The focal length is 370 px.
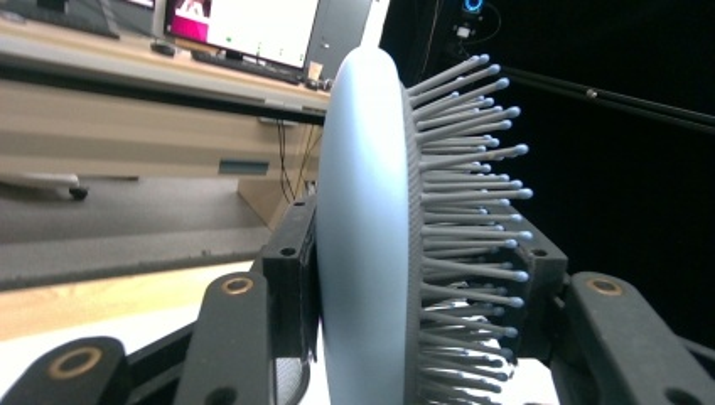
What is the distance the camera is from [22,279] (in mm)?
1139

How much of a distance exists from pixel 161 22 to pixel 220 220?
0.887 m

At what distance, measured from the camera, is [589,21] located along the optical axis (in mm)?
1071

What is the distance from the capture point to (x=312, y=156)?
1660mm

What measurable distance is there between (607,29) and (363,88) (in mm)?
1278

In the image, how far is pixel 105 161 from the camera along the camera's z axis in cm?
121.8

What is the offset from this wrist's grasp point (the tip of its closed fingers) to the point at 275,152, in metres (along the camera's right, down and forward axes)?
(-0.360, -0.220, 1.441)

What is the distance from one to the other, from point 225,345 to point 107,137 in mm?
1398

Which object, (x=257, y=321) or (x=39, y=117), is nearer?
(x=257, y=321)

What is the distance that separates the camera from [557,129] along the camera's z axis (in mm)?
1132

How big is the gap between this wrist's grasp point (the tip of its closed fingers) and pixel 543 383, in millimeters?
461

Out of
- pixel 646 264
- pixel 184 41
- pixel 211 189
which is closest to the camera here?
pixel 646 264

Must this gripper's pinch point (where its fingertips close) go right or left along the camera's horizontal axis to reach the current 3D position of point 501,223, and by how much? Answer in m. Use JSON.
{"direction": "right", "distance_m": 0.025}

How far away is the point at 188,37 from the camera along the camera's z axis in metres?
1.450

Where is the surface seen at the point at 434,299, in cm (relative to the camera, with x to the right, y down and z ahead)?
(1.7, 2.2, 8.3)

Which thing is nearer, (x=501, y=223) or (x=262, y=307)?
(x=262, y=307)

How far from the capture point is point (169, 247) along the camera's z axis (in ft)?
4.945

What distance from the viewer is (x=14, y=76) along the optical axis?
75.4 centimetres

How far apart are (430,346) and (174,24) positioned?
1673 mm

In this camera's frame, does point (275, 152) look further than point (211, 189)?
No

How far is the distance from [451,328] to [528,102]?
51.06 inches

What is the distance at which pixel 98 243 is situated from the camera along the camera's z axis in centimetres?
138.9

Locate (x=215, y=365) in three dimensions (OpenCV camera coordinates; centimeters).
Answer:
(-2.1, 2.3, 5.2)

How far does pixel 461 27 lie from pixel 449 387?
1507 mm

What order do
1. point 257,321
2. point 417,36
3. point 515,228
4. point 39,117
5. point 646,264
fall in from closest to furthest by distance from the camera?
point 257,321 → point 515,228 → point 646,264 → point 39,117 → point 417,36

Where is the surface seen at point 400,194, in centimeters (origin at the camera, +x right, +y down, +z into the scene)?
(0.8, -0.1, 7.0)

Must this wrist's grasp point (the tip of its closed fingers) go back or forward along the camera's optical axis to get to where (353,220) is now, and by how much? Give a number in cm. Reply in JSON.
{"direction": "back", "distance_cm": 4.3}
